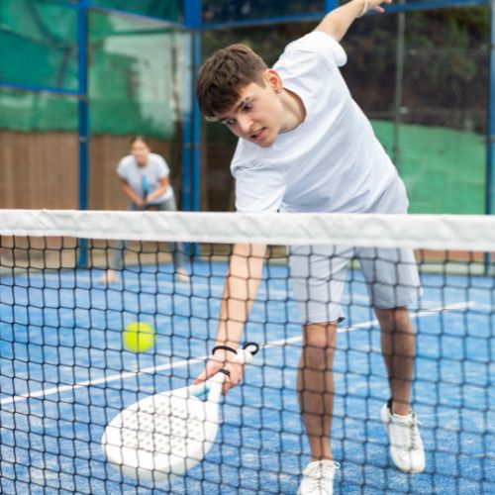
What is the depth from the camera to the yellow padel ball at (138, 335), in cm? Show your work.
Opposite edges: (121, 337), (155, 337)
True size parallel to the image plane ~ 17.5 cm
Size in the image = 155 - 121 = 34 px
Focal length ~ 880 px
Distance = focal length * true size / size in the image = 880 * 17.5 / 34 = 452.9 cm
